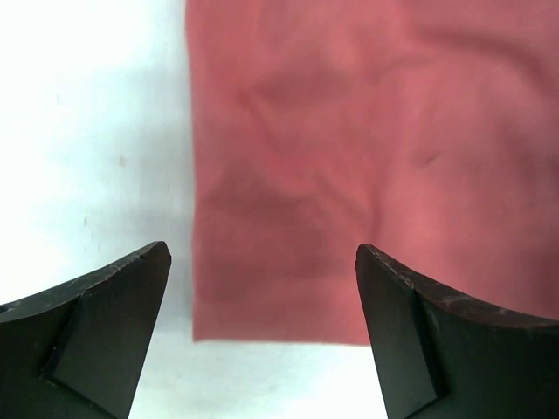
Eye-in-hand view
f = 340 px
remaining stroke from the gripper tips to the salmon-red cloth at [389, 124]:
7.3 cm
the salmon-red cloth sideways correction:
right by 6.8 cm
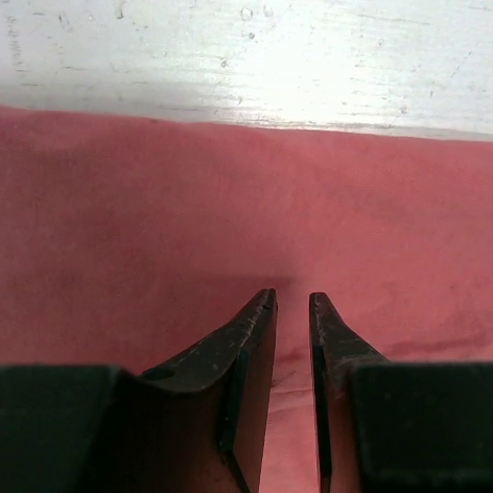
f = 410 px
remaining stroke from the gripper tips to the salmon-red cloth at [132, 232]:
1.6 cm
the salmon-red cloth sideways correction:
left by 5.7 cm
